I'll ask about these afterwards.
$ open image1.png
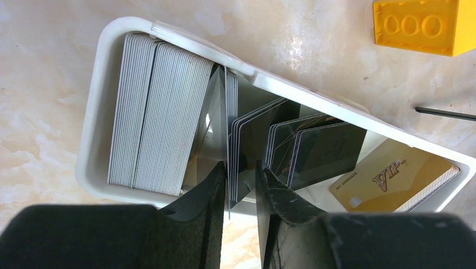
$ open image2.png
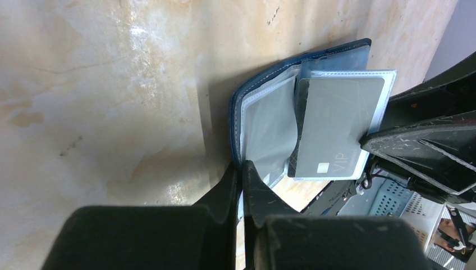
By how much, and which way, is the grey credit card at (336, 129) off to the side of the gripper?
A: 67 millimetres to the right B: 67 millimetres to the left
A
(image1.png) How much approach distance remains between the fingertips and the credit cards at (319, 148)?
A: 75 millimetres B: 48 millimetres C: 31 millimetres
C
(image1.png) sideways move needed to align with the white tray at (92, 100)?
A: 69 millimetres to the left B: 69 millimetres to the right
A
